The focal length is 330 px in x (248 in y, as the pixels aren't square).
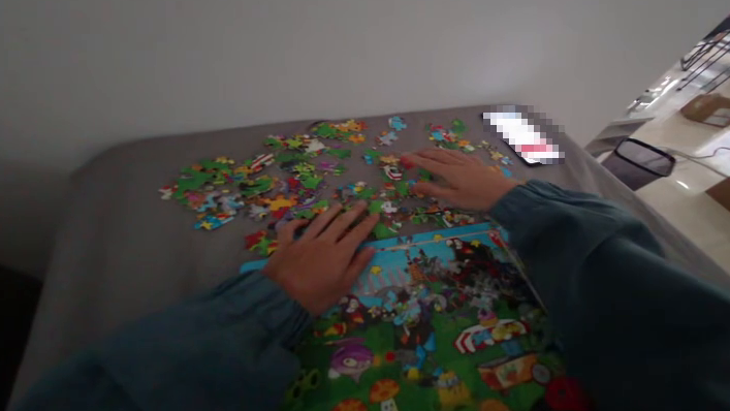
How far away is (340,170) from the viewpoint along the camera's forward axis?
1.486ft

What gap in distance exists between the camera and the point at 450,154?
410 mm

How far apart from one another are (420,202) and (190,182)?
272 mm

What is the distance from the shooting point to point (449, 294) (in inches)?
14.58

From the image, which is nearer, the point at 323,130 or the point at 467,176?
the point at 467,176

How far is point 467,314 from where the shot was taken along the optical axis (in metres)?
0.36

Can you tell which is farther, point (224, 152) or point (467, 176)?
point (224, 152)

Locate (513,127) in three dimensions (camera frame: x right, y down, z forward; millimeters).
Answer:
(277, -189, 564)

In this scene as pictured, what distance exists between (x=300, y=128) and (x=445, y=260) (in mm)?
312

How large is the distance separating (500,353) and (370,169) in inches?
11.61

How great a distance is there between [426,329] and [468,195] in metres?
0.17

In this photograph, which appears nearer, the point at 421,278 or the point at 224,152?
the point at 421,278

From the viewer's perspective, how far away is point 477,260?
1.303ft

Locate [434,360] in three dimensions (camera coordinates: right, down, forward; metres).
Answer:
(0.064, 0.173, 0.335)

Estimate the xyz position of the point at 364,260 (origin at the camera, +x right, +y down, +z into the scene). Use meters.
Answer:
(0.002, 0.072, 0.374)

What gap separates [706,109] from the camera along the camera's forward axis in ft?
6.00

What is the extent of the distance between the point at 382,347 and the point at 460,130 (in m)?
0.40

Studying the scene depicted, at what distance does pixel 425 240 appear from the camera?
0.41 meters

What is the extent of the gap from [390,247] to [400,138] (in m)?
0.22

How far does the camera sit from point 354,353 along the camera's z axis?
33.4cm

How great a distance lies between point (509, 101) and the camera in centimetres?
57.2
